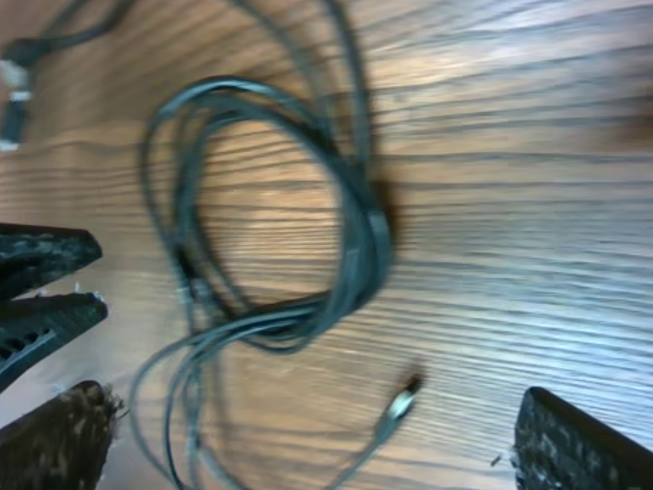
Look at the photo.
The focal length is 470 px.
How much distance separates the camera from the surface at [295, 421]? (in centimetres)
Approximately 24.4 cm.

Tell me how far into the scene the surface at [583, 244] sits, measured from the camera. (in centimetres)
Approximately 13.8 cm.

Could you work out the distance between the surface at [583, 244] and the surface at [115, 102]? (in centimetres)
Approximately 20.5 cm.

How far does the surface at [216, 470] lie from the point of view of this shot? (in centimetres)
Approximately 30.6 cm.

What's the camera depth reading for the surface at [115, 102]? (in centimetres)
Approximately 21.8 cm.

